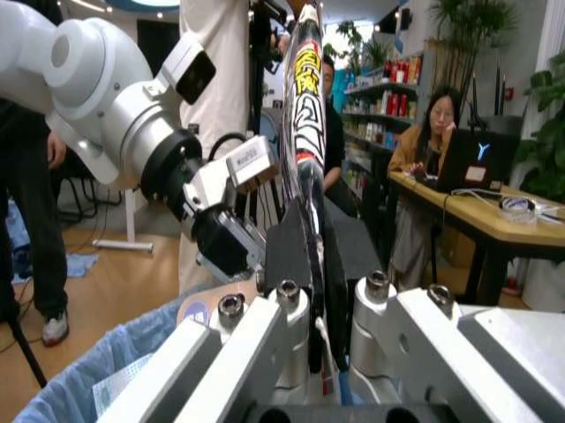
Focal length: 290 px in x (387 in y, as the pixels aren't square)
[request] So how far away from us is the spot at column 429, row 230 in this picture?
[reply] 188cm
[request] So how far is the wrapper at column 305, row 150 from the spot at column 429, row 230?
[reply] 201cm
[request] Where along the depth axis is the spot at column 482, row 114, counting from the camera?
[reply] 304cm
[request] What's the depth to the wrapper at column 305, row 150?
[reply] 13cm
[request] Not the pixel distance, the real one: how far is the spot at column 531, row 129 from the spot at column 504, row 218?
[reply] 171cm
[request] distance camera the spot at column 518, row 239
[reply] 100cm
[request] Roughly how far is the spot at column 518, row 239 from the spot at column 482, row 114 in the actual scene?
[reply] 259cm
[request] Between the spot at column 531, row 129 and the spot at column 504, row 218, what's closest to the camera?
[reply] the spot at column 504, row 218
